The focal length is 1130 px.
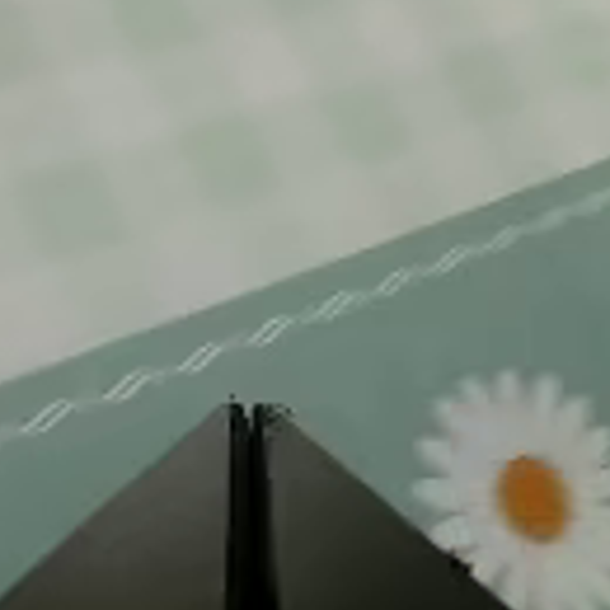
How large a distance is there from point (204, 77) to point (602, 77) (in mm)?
224

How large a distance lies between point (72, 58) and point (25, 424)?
0.15m

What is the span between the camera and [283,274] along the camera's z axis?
47.3 centimetres

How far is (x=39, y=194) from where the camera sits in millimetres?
436

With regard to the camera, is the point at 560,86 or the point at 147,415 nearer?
the point at 147,415

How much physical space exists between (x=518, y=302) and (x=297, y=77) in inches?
5.66

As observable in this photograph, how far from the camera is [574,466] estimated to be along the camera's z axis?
50.9 cm

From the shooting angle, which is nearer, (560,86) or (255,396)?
(255,396)

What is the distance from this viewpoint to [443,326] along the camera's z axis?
0.50 metres

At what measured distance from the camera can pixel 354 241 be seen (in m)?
0.49

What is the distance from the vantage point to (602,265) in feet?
1.80

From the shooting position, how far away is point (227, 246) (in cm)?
46.6

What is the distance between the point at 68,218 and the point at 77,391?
0.226 feet

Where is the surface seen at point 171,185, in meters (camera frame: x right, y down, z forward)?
(-0.055, -0.049, 0.462)

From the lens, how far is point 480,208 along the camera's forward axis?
0.53 meters

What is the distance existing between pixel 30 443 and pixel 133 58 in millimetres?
167

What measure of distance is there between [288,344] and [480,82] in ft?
0.58

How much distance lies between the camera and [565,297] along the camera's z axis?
0.53 meters

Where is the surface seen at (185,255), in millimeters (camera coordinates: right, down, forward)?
(-49, -20, 457)

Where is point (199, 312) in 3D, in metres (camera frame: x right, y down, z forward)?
(-0.042, 0.003, 0.453)

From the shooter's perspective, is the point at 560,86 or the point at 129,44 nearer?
the point at 129,44
